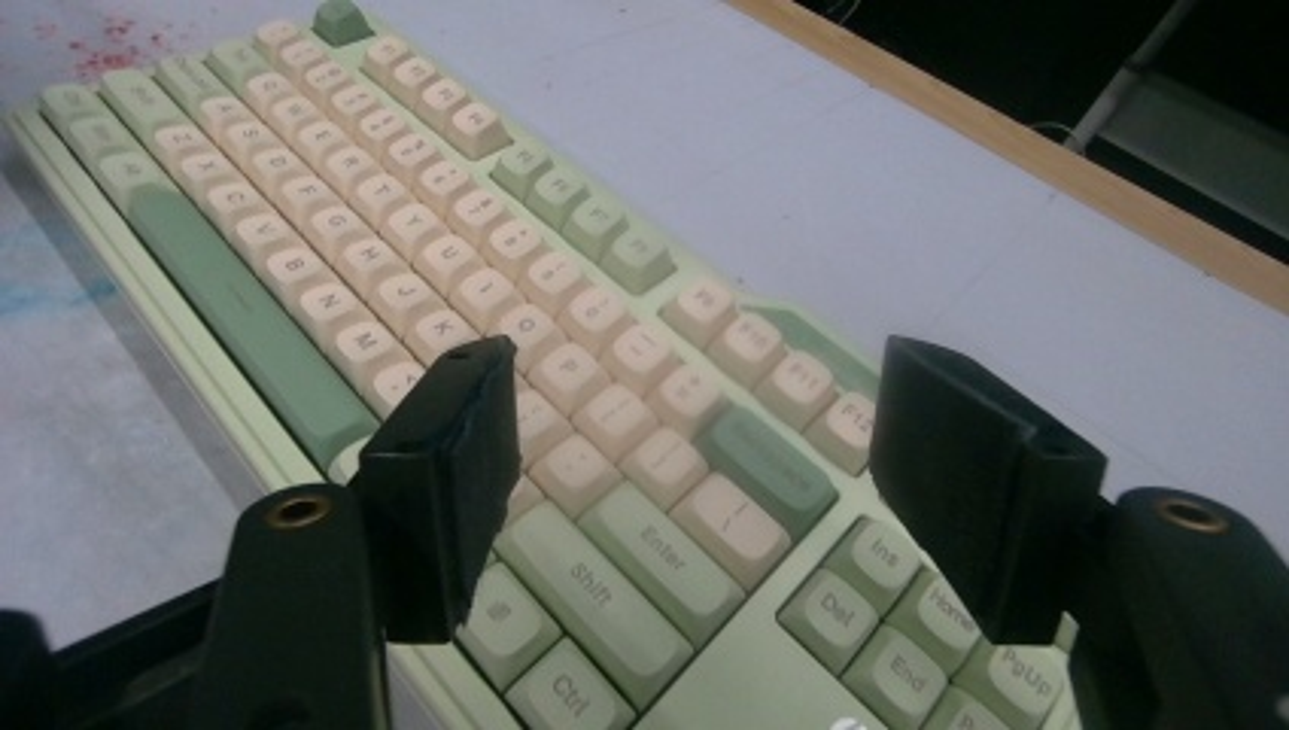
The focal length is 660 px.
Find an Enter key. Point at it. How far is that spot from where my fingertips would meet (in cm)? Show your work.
Where the fingertips would meet: at (695, 403), depth ≈ 11.2 cm
Enter key: at (670, 539), depth ≈ 16.0 cm
Forward = object depth − fingertip depth = 16.0 − 11.2 = 4.8 cm
Right of the fingertips ≈ -0.2 cm
Down from the fingertips ≈ 3.6 cm
Distance = √(forward² + right² + down²) = √(4.8² + (-0.2)² + 3.6²) = 6.0 cm
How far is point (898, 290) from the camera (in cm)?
28.0
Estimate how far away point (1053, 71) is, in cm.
140.2
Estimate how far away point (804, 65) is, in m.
0.394
